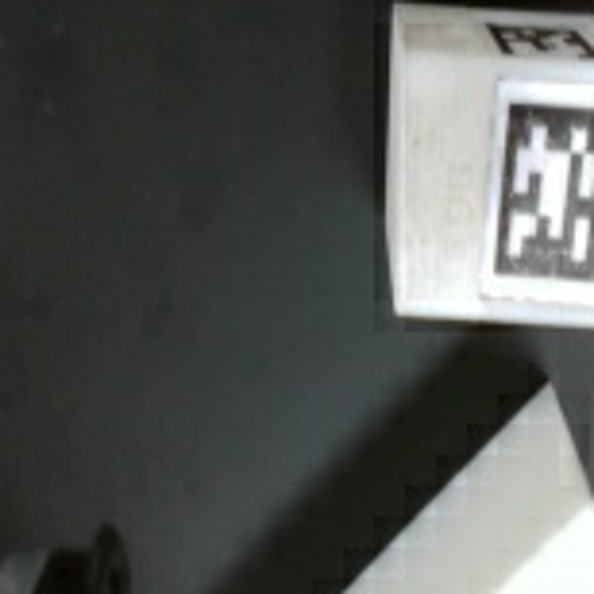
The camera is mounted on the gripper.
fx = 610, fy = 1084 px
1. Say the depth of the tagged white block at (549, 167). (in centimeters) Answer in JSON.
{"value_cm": 11.3}
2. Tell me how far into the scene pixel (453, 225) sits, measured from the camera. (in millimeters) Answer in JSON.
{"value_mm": 116}
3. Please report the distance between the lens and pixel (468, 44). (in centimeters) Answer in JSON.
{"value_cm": 11.5}
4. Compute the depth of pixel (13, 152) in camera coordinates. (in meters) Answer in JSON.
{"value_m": 0.153}
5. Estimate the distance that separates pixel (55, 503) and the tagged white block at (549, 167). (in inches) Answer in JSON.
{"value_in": 5.4}
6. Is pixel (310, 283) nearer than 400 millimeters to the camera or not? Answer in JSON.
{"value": true}
